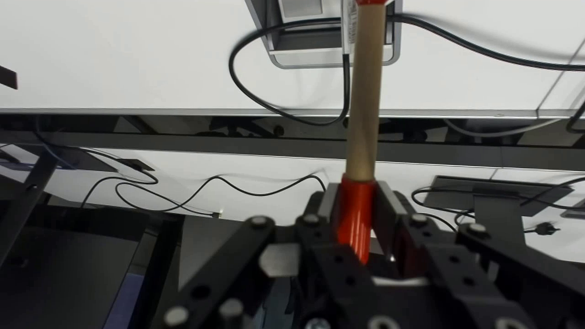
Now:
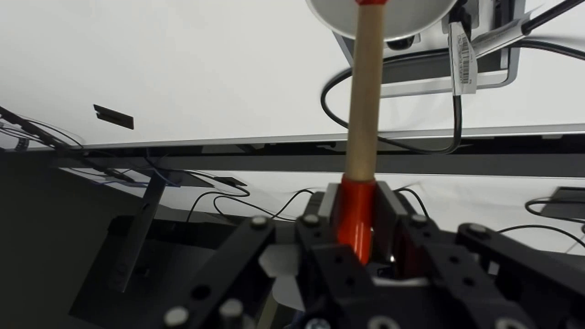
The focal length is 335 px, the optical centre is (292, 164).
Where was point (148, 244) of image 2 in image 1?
[29, 232]
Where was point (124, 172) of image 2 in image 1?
[4, 146]
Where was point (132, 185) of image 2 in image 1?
[16, 167]
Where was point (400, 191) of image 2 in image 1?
[308, 178]
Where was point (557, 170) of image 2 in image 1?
[436, 158]
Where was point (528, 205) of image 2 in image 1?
[414, 195]
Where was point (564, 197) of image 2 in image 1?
[442, 186]
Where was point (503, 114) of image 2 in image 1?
[391, 95]
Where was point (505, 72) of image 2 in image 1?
[391, 49]
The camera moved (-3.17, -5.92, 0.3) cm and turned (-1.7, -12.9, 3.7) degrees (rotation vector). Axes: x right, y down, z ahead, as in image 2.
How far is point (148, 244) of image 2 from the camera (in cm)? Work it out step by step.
Match in image 1: (29, 232)
Lens distortion: small
With the camera's turn undone = (29, 232) rotated by (1.7, 12.9, -3.7) degrees = (139, 226)
Parallax in y = 226 − 244 = -18 px
Pixels from centre = 226 − 164 = 62 px
Depth = (focal length × move down − pixels from centre × move ahead) / parallax = (335 × (-5.92) − 62 × 0.3) / (-18) = (-1983.2 − 18.6) / (-18) = -2001.8 / (-18) = 111.2 cm
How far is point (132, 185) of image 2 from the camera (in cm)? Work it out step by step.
Match in image 1: (16, 167)
Lens distortion: small
With the camera's turn undone = (16, 167) rotated by (1.7, 12.9, -3.7) degrees = (125, 170)
Parallax in y = 170 − 185 = -15 px
Pixels from centre = 170 − 164 = 6 px
Depth = (focal length × move down − pixels from centre × move ahead) / parallax = (335 × (-5.92) − 6 × 0.3) / (-15) = (-1983.2 − 1.8) / (-15) = -1985 / (-15) = 132.3 cm
